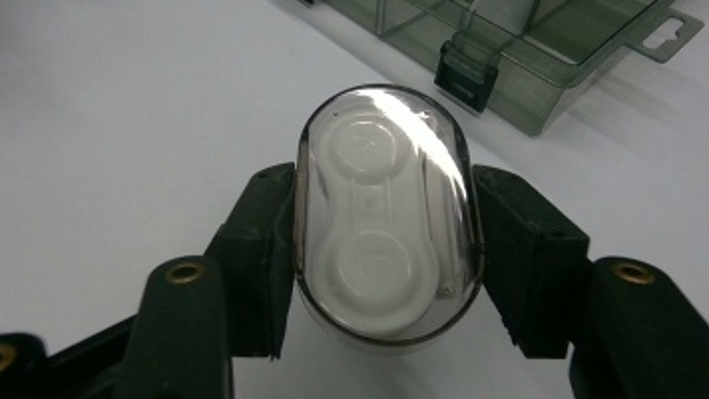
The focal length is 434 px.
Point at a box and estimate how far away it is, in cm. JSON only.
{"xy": [512, 15], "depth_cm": 20.7}
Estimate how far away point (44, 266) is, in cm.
14.8
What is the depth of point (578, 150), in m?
0.19
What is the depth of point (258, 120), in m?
0.19
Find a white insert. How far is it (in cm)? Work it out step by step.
Pixel: (385, 208)
Edges: (374, 114), (374, 334)
Span in the image = 334 - 114 = 220 px
Physical span ≈ 4.2 cm
Depth = focal length × physical span / span in the image = 434 × 4.2 / 220 = 8.3 cm
